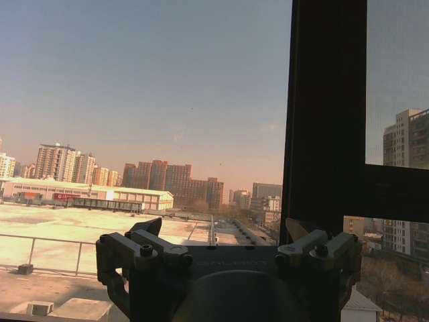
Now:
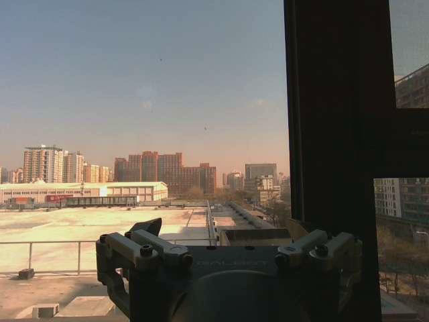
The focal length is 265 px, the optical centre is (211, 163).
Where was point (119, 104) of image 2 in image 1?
[137, 112]
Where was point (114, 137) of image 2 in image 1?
[128, 143]
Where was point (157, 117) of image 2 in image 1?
[172, 128]
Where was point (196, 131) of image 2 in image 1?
[209, 146]
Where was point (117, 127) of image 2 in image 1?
[132, 134]
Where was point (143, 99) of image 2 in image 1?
[161, 110]
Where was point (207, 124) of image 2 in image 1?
[220, 141]
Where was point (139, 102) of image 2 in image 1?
[156, 113]
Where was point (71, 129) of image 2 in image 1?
[87, 131]
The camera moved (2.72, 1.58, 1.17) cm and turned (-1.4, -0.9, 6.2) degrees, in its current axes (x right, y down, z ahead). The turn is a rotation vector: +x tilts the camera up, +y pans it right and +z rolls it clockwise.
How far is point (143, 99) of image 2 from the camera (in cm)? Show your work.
Match in image 1: (161, 110)
Lens distortion: small
With the camera's turn undone = (161, 110) rotated by (1.4, 0.9, -6.2) degrees = (159, 109)
Parallax in x = 159 − 143 = 16 px
Pixels from centre = 159 − 211 = -52 px
Depth = (focal length × move right − pixels from centre × move ahead) ÷ parallax = (265 × 2.72 − (-52) × 1.17) ÷ 16 = (720.8 − (-60.84)) ÷ 16 = 781.64 ÷ 16 = 48.9 cm
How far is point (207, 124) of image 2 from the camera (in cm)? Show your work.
Match in image 1: (220, 141)
Lens distortion: small
With the camera's turn undone = (220, 141) rotated by (1.4, 0.9, -6.2) degrees = (221, 133)
Parallax in x = 221 − 207 = 14 px
Pixels from centre = 221 − 211 = 10 px
Depth = (focal length × move right − pixels from centre × move ahead) ÷ parallax = (265 × 2.72 − 10 × 1.17) ÷ 14 = (720.8 − 11.7) ÷ 14 = 709.1 ÷ 14 = 50.6 cm
